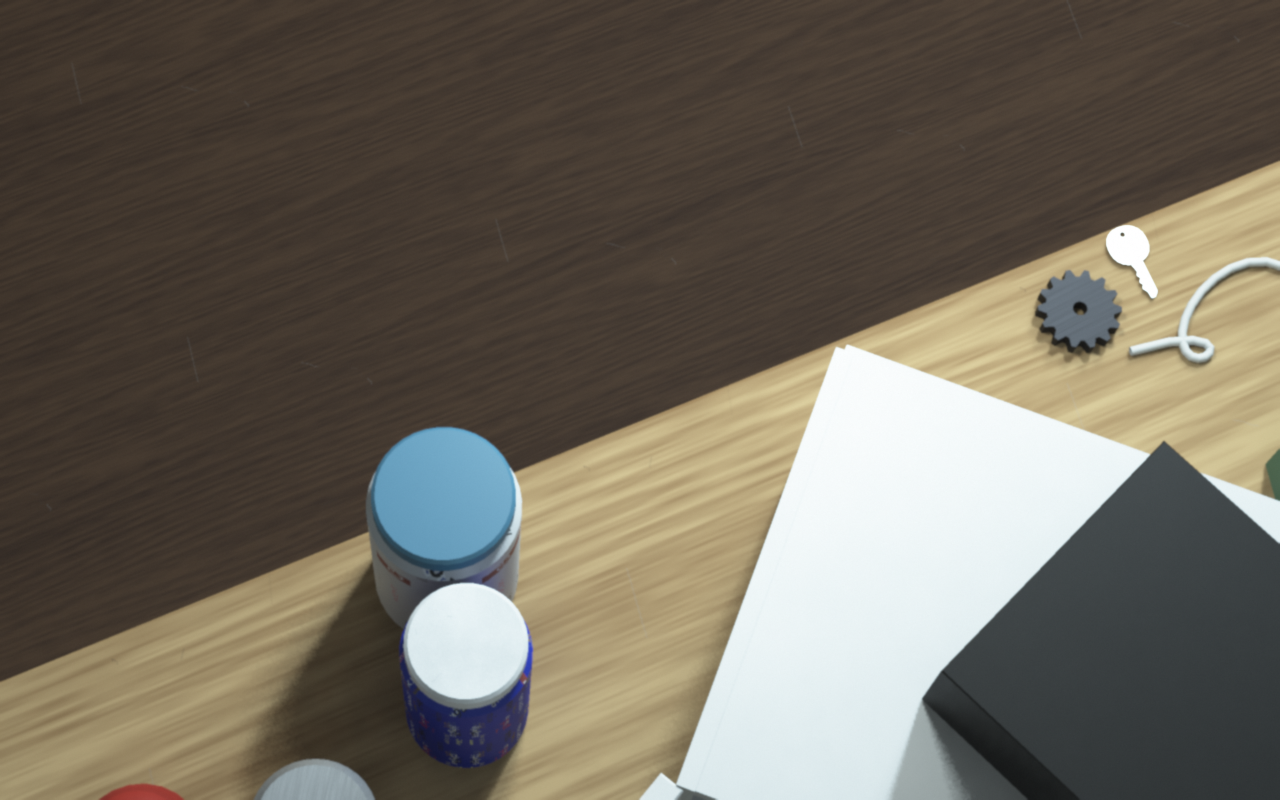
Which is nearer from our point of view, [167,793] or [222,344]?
[167,793]

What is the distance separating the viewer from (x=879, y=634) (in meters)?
1.243

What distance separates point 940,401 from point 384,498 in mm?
292

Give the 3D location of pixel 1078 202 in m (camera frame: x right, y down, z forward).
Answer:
(0.431, -0.194, 2.454)

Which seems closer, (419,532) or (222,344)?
(419,532)

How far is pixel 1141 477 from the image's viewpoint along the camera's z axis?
1.221 metres

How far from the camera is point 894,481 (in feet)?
4.175

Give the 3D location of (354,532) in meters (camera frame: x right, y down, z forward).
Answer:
(-0.262, 0.122, 2.290)

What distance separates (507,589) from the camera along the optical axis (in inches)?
54.51

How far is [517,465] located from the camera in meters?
2.322

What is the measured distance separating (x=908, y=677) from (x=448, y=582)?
246 mm

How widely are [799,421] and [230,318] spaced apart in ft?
3.284

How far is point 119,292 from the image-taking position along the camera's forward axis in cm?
235.9

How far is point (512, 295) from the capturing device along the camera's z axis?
238.2 cm

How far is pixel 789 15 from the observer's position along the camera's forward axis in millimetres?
2508

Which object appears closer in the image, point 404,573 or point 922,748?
point 922,748

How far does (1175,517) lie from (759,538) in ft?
1.014

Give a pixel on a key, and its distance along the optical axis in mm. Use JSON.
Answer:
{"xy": [1131, 254], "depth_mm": 1532}
